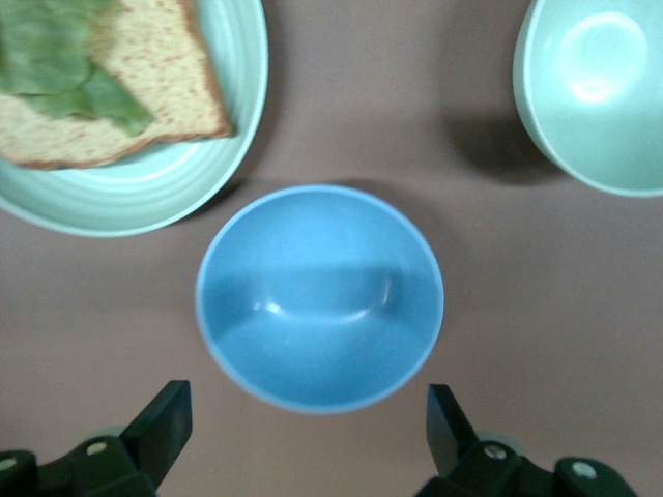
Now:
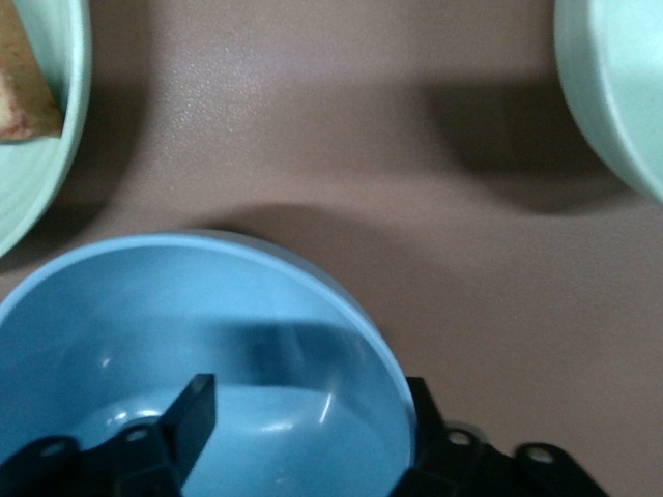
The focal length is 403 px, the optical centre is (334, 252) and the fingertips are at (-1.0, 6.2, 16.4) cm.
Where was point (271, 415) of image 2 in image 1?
[345, 314]
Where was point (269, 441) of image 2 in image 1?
[345, 329]
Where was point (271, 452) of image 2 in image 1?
[345, 334]
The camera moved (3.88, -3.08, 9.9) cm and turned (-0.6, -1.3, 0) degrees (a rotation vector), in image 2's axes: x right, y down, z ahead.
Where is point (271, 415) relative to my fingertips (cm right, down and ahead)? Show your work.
Same point in image 1: (345, 314)
Lens distortion: small
Corrected for the turn = (345, 314) rotated by (0.6, 1.3, 0) degrees = (354, 310)
Disparity in y = 310 - 415 = -105 px
Pixels from centre = 310 - 252 = 58 px
Depth = (focal length × move down - pixels from centre × move ahead) / disparity = (403 × (-3.08) - 58 × 9.9) / (-105) = (-1241.24 - 574.2) / (-105) = -1815.44 / (-105) = 17.3 cm
Right of the camera = (x - centre x) × depth / focal length = (271 - 334) × 17.3 / 403 = -2.7 cm
Down from the camera = (y - centre y) × depth / focal length = (415 - 252) × 17.3 / 403 = 7.0 cm
Offset = (right, down, depth) - fingertips = (-2.7, 7.0, 17.3) - (-1.0, 6.2, 16.4) = (-1.7, 0.8, 0.9) cm
If I closed now, would that point be between the fingertips? maybe
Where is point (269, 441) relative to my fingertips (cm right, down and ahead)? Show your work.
Same point in image 1: (345, 329)
Lens distortion: small
Corrected for the turn = (345, 329) rotated by (0.6, 1.3, 0) degrees = (354, 325)
Disparity in y = 325 - 441 = -116 px
Pixels from centre = 325 - 252 = 73 px
Depth = (focal length × move down - pixels from centre × move ahead) / disparity = (403 × (-3.08) - 73 × 9.9) / (-116) = (-1241.24 - 722.7) / (-116) = -1963.94 / (-116) = 16.9 cm
Right of the camera = (x - centre x) × depth / focal length = (269 - 334) × 16.9 / 403 = -2.7 cm
Down from the camera = (y - centre y) × depth / focal length = (441 - 252) × 16.9 / 403 = 7.9 cm
Offset = (right, down, depth) - fingertips = (-2.7, 7.9, 16.9) - (-1.0, 6.2, 16.4) = (-1.7, 1.7, 0.5) cm
If I closed now, would that point be between the fingertips? maybe
